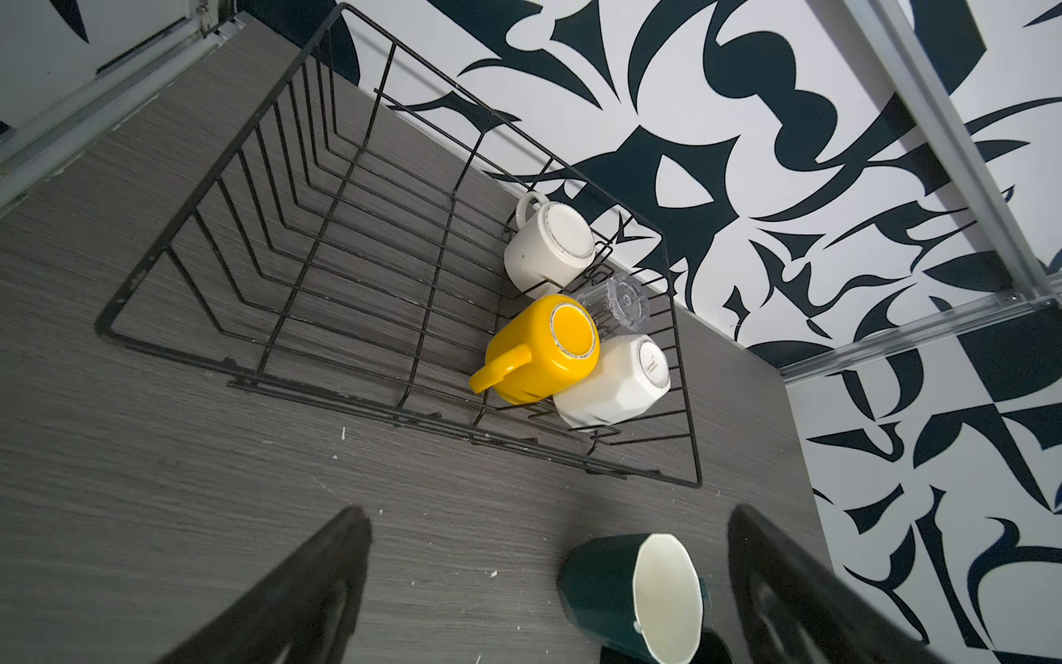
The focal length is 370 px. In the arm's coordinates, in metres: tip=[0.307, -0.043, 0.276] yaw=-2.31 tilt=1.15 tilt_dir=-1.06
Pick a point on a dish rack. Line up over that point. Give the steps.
Dish rack: pixel (318, 280)
Going straight down, the gripper lands at: (342, 560)
Gap right in the picture ≈ -0.076 m
Gap up in the picture ≈ 0.202 m
Picture right, in the arm's axes = (cos(yaw), sin(yaw)) = (cos(-2.31), sin(-2.31)) = (-0.674, -0.739)
Picture up, in the arm's axes = (-sin(yaw), cos(yaw)) = (0.739, -0.674)
Move = gap right × picture right + gap up × picture up = -0.076 × (-0.674, -0.739) + 0.202 × (0.739, -0.674) = (0.201, -0.080) m
New position = tip + move = (0.307, -0.043) + (0.201, -0.080) = (0.508, -0.123) m
Length of the move = √(0.201² + (-0.080)²) = 0.216 m
Lined up already (within 0.02 m)? 0.216 ≥ 0.02, so no
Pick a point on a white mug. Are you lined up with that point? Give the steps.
White mug: pixel (551, 247)
Going straight down, the gripper lands at: (342, 560)
Gap right in the picture ≈ 0.115 m
Gap up in the picture ≈ 0.266 m
Picture right, in the arm's axes = (cos(yaw), sin(yaw)) = (cos(-2.31), sin(-2.31)) = (-0.674, -0.739)
Picture up, in the arm's axes = (-sin(yaw), cos(yaw)) = (0.739, -0.674)
Move = gap right × picture right + gap up × picture up = 0.115 × (-0.674, -0.739) + 0.266 × (0.739, -0.674) = (0.119, -0.264) m
New position = tip + move = (0.307, -0.043) + (0.119, -0.264) = (0.426, -0.307) m
Length of the move = √(0.119² + (-0.264)²) = 0.290 m
Lined up (within 0.02 m)? 0.290 ≥ 0.02, so no
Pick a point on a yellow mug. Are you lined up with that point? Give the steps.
Yellow mug: pixel (543, 351)
Going straight down, the gripper lands at: (342, 560)
Gap right in the picture ≈ 0.096 m
Gap up in the picture ≈ 0.137 m
Picture right, in the arm's axes = (cos(yaw), sin(yaw)) = (cos(-2.31), sin(-2.31)) = (-0.674, -0.739)
Picture up, in the arm's axes = (-sin(yaw), cos(yaw)) = (0.739, -0.674)
Move = gap right × picture right + gap up × picture up = 0.096 × (-0.674, -0.739) + 0.137 × (0.739, -0.674) = (0.037, -0.163) m
New position = tip + move = (0.307, -0.043) + (0.037, -0.163) = (0.344, -0.206) m
Length of the move = √(0.037² + (-0.163)²) = 0.167 m
Lined up (within 0.02 m)? 0.167 ≥ 0.02, so no
